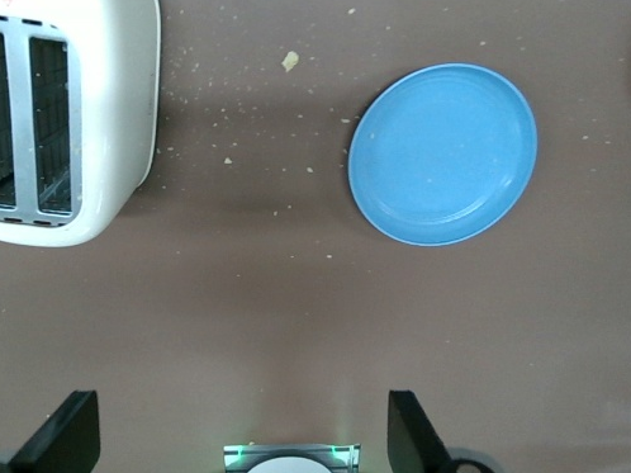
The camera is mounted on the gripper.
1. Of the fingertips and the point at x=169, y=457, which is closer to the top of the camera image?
The fingertips
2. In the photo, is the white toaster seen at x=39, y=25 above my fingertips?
Yes
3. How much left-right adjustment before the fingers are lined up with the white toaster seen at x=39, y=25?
Left: 14.7 centimeters
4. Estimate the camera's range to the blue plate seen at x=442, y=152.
52.9 centimeters
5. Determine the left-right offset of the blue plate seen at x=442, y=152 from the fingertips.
Right: 18.9 centimeters
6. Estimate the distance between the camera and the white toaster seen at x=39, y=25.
32.3 centimeters
